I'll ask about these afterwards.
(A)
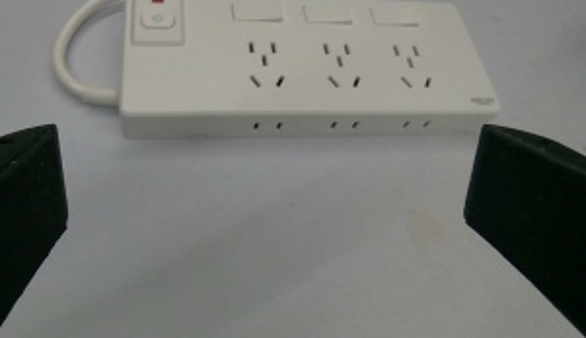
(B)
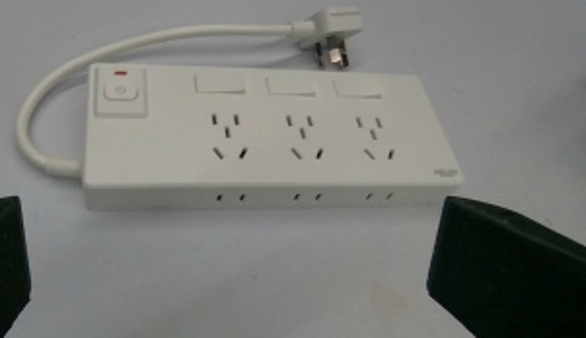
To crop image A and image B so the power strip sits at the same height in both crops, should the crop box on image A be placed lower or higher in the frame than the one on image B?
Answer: higher
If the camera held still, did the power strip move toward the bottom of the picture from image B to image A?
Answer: no
